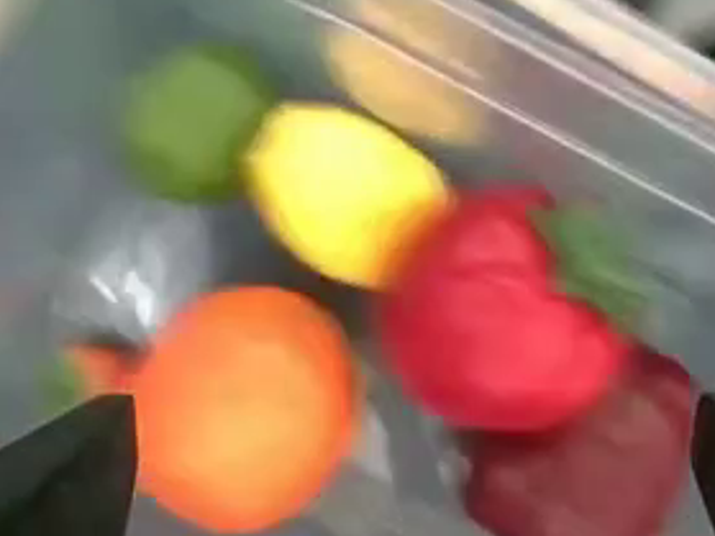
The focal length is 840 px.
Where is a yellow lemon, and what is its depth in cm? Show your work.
Pixel: (342, 193)
Opposite edges: (259, 123), (412, 248)
Size in pixels = sqrt((412 - 259)^2 + (248 - 123)^2) = 198 px
Physical size ≈ 6.0 cm
Depth = focal length * physical size / size in pixels = 840 * 6.0 / 198 = 25.5 cm
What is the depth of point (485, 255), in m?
0.233
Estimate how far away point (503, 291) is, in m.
0.232
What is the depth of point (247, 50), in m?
0.253
